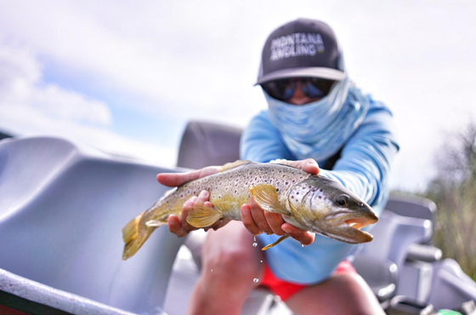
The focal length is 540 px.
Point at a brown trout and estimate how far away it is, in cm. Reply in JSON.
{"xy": [268, 194], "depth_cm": 77.5}
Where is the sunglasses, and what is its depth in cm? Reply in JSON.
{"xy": [291, 84], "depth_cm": 106.8}
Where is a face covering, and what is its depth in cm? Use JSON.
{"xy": [320, 121], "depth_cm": 109.5}
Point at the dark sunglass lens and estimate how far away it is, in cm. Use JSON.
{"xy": [280, 89], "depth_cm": 108.6}
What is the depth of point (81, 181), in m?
1.113
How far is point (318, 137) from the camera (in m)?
1.114
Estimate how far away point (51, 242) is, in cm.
106.5
